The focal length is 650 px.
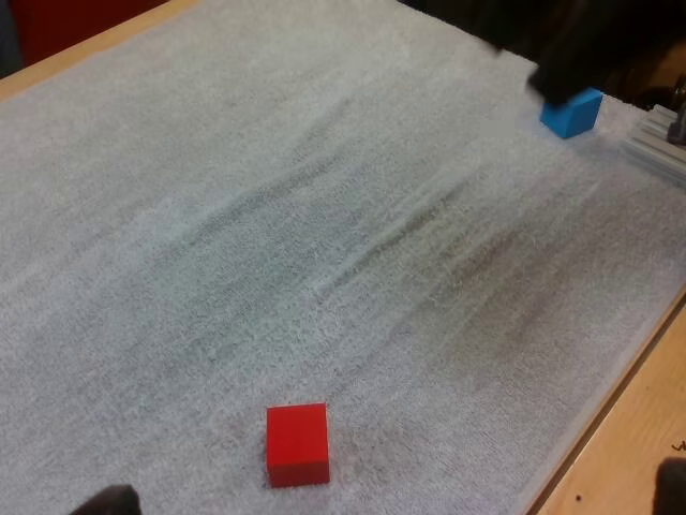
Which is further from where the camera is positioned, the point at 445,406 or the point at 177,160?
the point at 177,160

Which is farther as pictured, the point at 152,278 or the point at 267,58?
the point at 267,58

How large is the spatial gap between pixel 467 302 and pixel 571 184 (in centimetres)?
18.9

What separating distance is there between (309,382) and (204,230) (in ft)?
0.62

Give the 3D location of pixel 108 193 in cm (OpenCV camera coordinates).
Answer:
(-23.8, -7.3, 63.1)

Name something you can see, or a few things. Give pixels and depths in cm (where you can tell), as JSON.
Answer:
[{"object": "red cube", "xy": [297, 442], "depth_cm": 41.0}, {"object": "blue cube", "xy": [570, 111]}]

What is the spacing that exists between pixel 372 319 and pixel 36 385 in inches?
10.20

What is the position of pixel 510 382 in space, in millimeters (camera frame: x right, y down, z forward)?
(116, 85, 492)

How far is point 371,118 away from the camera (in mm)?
713

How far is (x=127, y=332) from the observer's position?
525 millimetres

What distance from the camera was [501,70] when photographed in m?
0.78

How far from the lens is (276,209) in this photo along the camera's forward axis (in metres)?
0.62

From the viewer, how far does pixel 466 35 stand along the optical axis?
0.82m

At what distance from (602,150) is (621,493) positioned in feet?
1.22

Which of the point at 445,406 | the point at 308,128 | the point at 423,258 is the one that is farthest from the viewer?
the point at 308,128

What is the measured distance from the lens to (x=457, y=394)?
48.8 centimetres

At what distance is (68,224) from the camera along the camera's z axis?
60.3cm

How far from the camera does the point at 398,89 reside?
2.456 feet
